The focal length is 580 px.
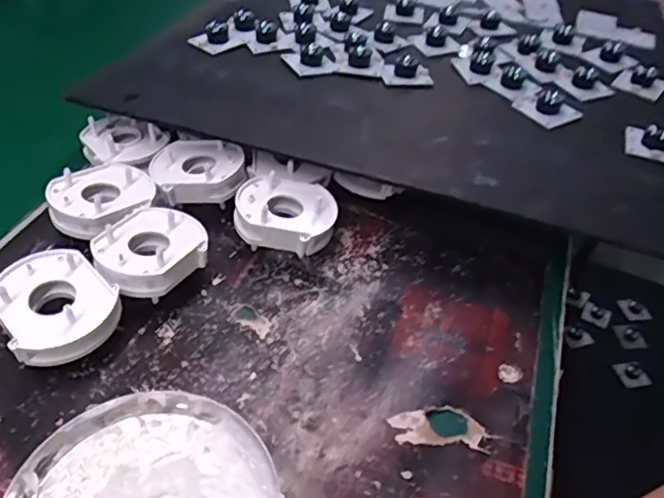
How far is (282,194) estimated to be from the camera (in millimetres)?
427

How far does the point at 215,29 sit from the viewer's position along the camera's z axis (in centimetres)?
55.5

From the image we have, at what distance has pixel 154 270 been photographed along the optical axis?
0.36 m

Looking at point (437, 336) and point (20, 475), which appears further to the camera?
point (437, 336)

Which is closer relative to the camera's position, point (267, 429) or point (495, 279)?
point (267, 429)

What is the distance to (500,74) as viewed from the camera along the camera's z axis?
1.765ft

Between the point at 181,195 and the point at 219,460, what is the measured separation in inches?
7.97

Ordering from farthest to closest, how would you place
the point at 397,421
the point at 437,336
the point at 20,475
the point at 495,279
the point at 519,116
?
1. the point at 519,116
2. the point at 495,279
3. the point at 437,336
4. the point at 397,421
5. the point at 20,475

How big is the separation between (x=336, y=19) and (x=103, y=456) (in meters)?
0.47

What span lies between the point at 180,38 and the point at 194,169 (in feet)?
0.63

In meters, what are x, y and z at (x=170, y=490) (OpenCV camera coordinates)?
(-0.081, 0.121, 0.293)

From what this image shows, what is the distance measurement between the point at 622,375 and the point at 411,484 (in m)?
0.72

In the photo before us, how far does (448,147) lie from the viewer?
435 mm

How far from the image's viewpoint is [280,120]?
1.533 ft

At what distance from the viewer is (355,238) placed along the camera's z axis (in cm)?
44.4

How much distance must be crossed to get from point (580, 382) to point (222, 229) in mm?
707

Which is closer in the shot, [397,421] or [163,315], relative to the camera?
[397,421]

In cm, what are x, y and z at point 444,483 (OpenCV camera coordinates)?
(5.9, 12.4, 30.9)

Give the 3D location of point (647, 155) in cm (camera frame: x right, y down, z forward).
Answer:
(25.1, -7.4, 46.5)

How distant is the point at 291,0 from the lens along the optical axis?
2.172 ft

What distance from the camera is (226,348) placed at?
1.190 ft

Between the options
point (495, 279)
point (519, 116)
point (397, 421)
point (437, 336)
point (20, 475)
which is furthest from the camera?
point (519, 116)

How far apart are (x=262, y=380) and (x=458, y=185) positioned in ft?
0.62
